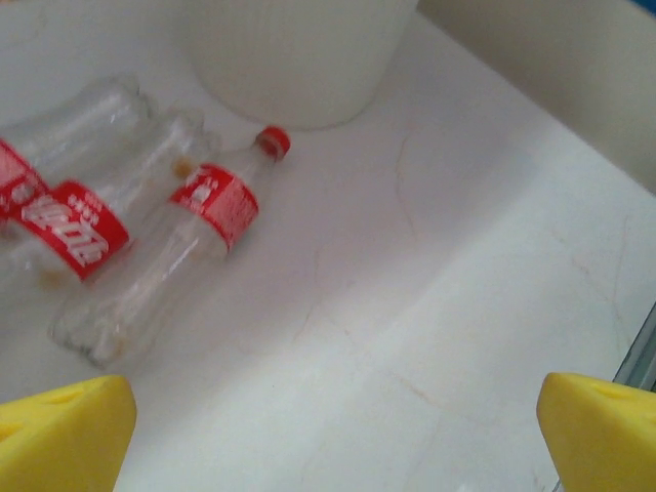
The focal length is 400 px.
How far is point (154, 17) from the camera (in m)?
0.474
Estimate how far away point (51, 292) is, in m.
0.298
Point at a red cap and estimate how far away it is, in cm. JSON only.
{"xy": [274, 140], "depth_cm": 36.2}
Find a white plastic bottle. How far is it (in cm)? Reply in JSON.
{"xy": [57, 142], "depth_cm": 30.8}
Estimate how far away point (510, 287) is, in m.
0.392
